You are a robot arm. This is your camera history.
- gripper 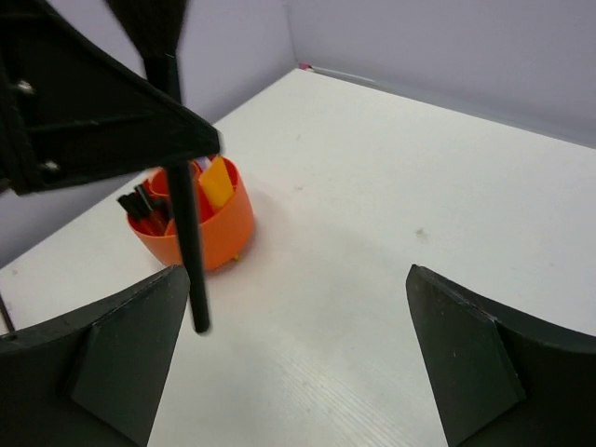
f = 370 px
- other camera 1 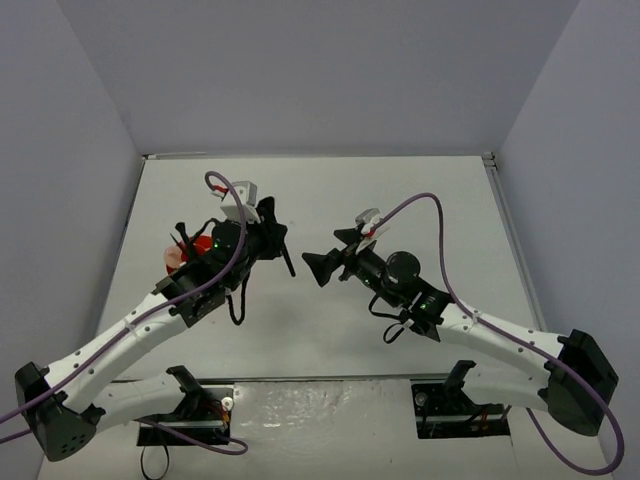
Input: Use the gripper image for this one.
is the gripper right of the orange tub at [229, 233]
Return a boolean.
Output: true
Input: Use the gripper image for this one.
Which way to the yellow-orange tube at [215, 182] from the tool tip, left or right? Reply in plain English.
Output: Relative to my fingers, the yellow-orange tube at [215, 182] is on my left.
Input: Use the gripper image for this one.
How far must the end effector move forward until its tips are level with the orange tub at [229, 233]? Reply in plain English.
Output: The orange tub at [229, 233] lies ahead of the gripper tips, along the gripper axis, by 0.199 meters.
